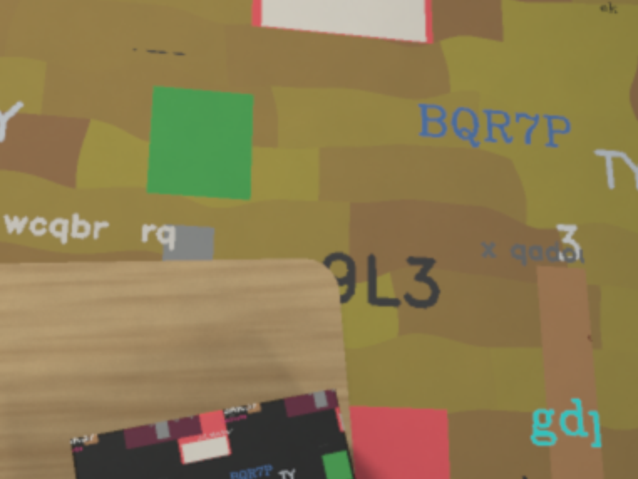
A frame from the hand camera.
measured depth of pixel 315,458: 290 mm
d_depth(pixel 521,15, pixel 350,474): 116 mm
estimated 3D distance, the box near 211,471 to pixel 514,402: 126 mm
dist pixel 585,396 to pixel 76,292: 195 mm
